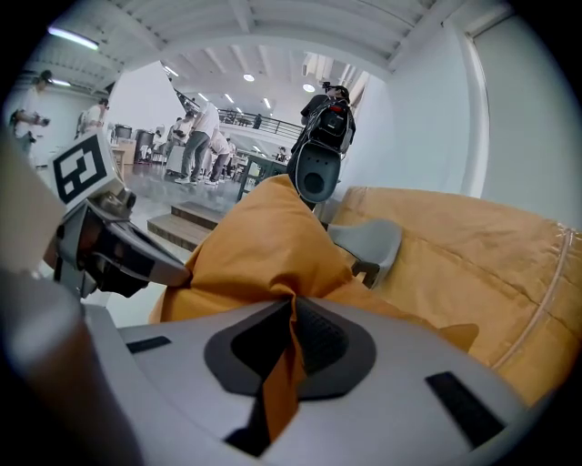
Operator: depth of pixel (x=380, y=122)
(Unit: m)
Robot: About 1.186 meters
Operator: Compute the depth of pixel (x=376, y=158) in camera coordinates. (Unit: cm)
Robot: About 115.7 centimeters
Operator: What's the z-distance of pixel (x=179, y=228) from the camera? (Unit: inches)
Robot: About 45.6 inches
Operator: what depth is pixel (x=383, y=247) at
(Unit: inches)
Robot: About 23.6 inches
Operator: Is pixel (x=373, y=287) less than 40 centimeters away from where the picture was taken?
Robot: No
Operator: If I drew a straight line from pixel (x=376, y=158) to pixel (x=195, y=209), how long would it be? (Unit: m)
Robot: About 2.100 meters
